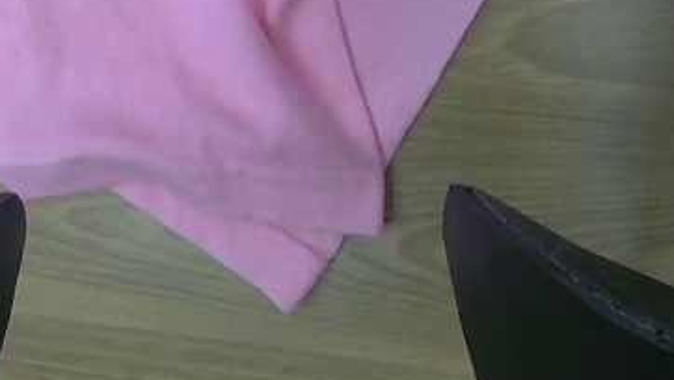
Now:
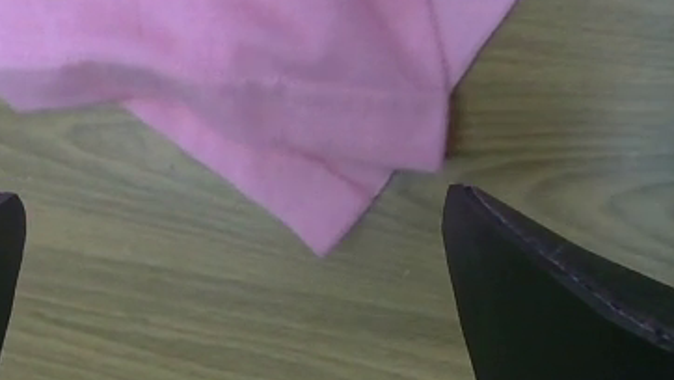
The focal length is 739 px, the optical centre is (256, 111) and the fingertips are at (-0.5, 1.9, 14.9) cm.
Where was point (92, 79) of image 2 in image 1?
[86, 169]
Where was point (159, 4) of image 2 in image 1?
[139, 106]
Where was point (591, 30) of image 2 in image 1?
[495, 111]
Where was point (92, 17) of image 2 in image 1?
[84, 118]
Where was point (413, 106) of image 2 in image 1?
[355, 180]
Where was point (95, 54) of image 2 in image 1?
[88, 149]
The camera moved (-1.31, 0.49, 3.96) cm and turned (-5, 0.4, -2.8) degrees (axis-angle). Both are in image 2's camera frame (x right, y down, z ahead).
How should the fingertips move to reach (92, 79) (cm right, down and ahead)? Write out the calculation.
Same point in image 1: (86, 169)
Lens distortion: small, but the point shifts too little to triangulate reliably
Estimated depth ~ 22.8 cm
Right of the camera = (x - centre x) * depth / focal length = (92 - 256) * 22.8 / 739 = -5.1 cm
Down from the camera = (y - centre y) * depth / focal length = (79 - 111) * 22.8 / 739 = -1.0 cm
From the fingertips = (right, down, depth) - fingertips = (-5.1, -1.0, 22.8) - (-0.5, 1.9, 14.9) = (-4.6, -2.9, 7.9) cm
Between the fingers? no
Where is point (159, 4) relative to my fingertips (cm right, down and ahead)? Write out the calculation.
Same point in image 1: (139, 106)
Lens distortion: small
With the camera's turn undone = (139, 106) rotated by (5, -0.4, 2.8) degrees = (135, 35)
Disparity in y = 35 - 4 = 31 px
Pixels from centre = 35 - 111 = -76 px
Depth = (focal length * move down - pixels from centre * move ahead) / disparity = (739 * 0.49 - (-76) * 3.96) / 31 = (362.11 - (-300.96)) / 31 = 663.07 / 31 = 21.4 cm
Right of the camera = (x - centre x) * depth / focal length = (159 - 256) * 21.4 / 739 = -2.8 cm
Down from the camera = (y - centre y) * depth / focal length = (4 - 111) * 21.4 / 739 = -3.1 cm
From the fingertips = (right, down, depth) - fingertips = (-2.8, -3.1, 21.4) - (-0.5, 1.9, 14.9) = (-2.3, -5.0, 6.5) cm
Between the fingers? no
